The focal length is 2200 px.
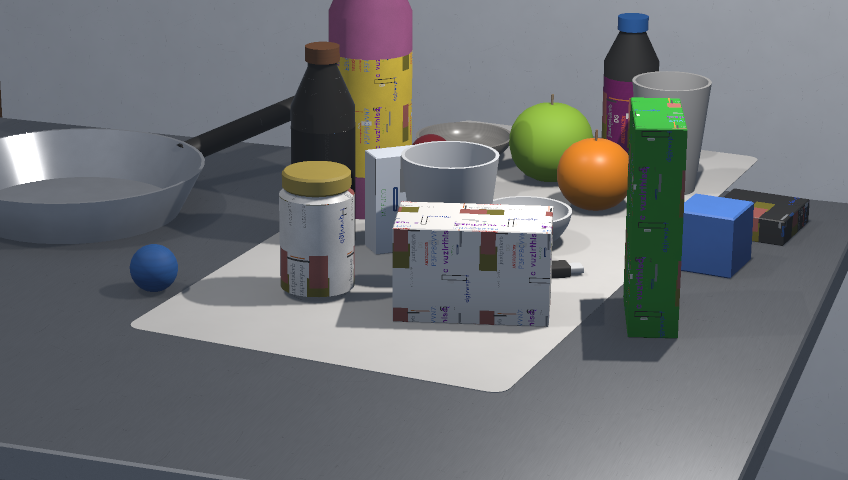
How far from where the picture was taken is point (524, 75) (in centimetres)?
251.6

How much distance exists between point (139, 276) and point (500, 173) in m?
0.471

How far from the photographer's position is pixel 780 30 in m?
2.406

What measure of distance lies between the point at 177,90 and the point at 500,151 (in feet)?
2.073

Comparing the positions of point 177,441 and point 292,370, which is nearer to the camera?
point 177,441

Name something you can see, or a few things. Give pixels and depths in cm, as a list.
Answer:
- ball (153, 268): 180.3 cm

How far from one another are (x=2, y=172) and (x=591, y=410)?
2.426ft

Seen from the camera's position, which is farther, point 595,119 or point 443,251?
point 595,119

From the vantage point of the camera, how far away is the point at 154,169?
209.9cm

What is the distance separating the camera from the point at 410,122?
6.589 feet

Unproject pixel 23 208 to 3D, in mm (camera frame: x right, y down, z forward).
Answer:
(-348, -27, 1912)

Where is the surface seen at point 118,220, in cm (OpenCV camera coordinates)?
(-26.9, -1.7, 193.6)

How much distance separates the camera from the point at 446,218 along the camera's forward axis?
176.0 centimetres

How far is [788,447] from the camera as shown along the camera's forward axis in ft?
8.376

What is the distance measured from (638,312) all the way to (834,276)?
0.783 feet

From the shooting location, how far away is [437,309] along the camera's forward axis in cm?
175.5

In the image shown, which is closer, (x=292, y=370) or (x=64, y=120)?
(x=292, y=370)

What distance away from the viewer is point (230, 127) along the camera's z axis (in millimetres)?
2110
